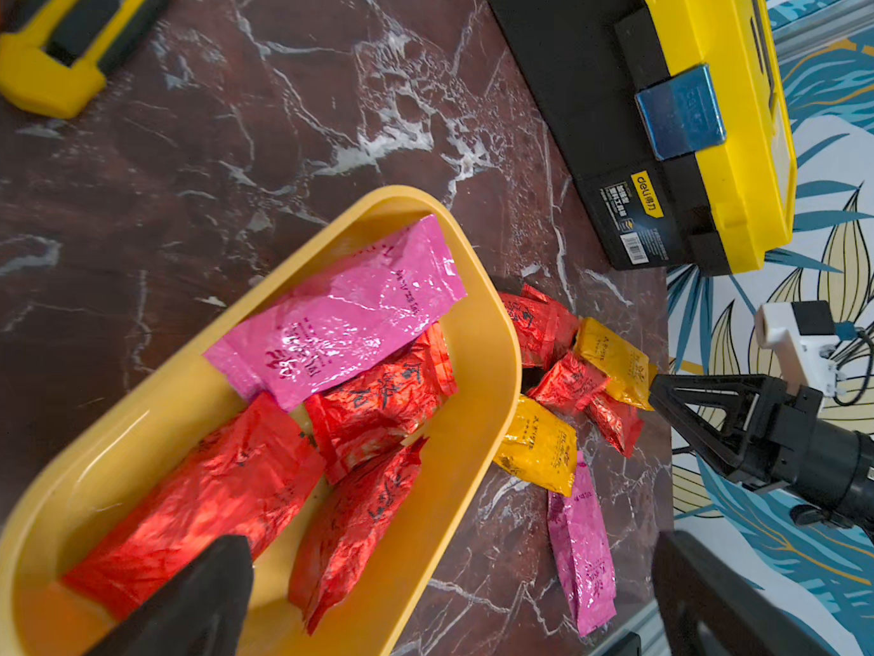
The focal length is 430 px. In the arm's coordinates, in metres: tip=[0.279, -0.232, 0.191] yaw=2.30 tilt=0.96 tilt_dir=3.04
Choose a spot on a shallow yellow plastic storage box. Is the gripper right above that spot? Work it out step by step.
Shallow yellow plastic storage box: pixel (44, 625)
Spot straight below the gripper: (220, 453)
Offset right in the picture ≈ -0.056 m
Offset up in the picture ≈ -0.041 m
Picture right, in the arm's axes = (cos(yaw), sin(yaw)) = (cos(2.30), sin(2.30)) = (-0.666, 0.746)
Picture up, in the arm's axes = (-sin(yaw), cos(yaw)) = (-0.746, -0.666)
Move = offset right × picture right + offset up × picture up = -0.056 × (-0.666, 0.746) + (-0.041) × (-0.746, -0.666) = (0.068, -0.014) m
Goal = tip + move = (0.279, -0.232) + (0.068, -0.014) = (0.347, -0.246) m
Distance to move = √(0.068² + (-0.014)²) = 0.069 m
Lined up (within 0.02 m)? 0.069 ≥ 0.02, so no
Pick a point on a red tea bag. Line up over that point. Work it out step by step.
Red tea bag: pixel (238, 488)
Spot straight below the gripper: (220, 453)
Offset right in the picture ≈ 0.009 m
Offset up in the picture ≈ -0.016 m
Picture right, in the arm's axes = (cos(yaw), sin(yaw)) = (cos(2.30), sin(2.30)) = (-0.666, 0.746)
Picture up, in the arm's axes = (-sin(yaw), cos(yaw)) = (-0.746, -0.666)
Move = offset right × picture right + offset up × picture up = 0.009 × (-0.666, 0.746) + (-0.016) × (-0.746, -0.666) = (0.006, 0.017) m
Goal = tip + move = (0.279, -0.232) + (0.006, 0.017) = (0.285, -0.215) m
Distance to move = √(0.006² + 0.017²) = 0.018 m
Lined up before the move (within 0.02 m)? 0.018 < 0.02, so yes
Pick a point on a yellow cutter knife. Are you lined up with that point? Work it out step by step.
Yellow cutter knife: pixel (91, 1)
Spot straight below the gripper: (220, 453)
Offset right in the picture ≈ -0.058 m
Offset up in the picture ≈ 0.182 m
Picture right, in the arm's axes = (cos(yaw), sin(yaw)) = (cos(2.30), sin(2.30)) = (-0.666, 0.746)
Picture up, in the arm's axes = (-sin(yaw), cos(yaw)) = (-0.746, -0.666)
Move = offset right × picture right + offset up × picture up = -0.058 × (-0.666, 0.746) + 0.182 × (-0.746, -0.666) = (-0.097, -0.164) m
Goal = tip + move = (0.279, -0.232) + (-0.097, -0.164) = (0.182, -0.396) m
Distance to move = √((-0.097)² + (-0.164)²) = 0.191 m
Lined up (within 0.02 m)? 0.191 ≥ 0.02, so no
